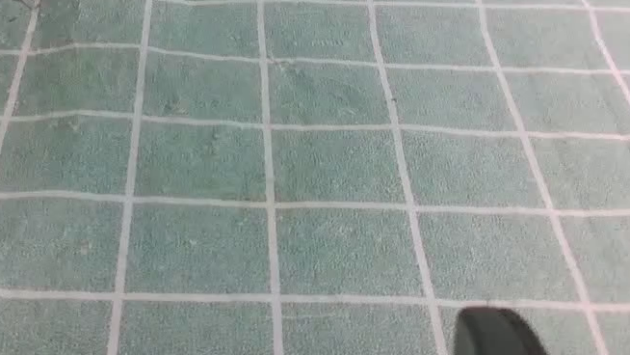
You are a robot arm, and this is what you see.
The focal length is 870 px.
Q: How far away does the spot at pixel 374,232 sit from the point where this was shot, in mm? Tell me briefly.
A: Depth: 287 mm.
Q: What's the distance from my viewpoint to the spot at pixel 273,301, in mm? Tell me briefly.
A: It's 262 mm away.
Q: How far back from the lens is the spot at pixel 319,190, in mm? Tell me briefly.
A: Close to 298 mm.
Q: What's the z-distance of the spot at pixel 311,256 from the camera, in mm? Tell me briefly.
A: Maybe 277 mm.
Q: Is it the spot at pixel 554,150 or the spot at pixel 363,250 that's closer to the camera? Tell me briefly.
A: The spot at pixel 363,250 is in front.
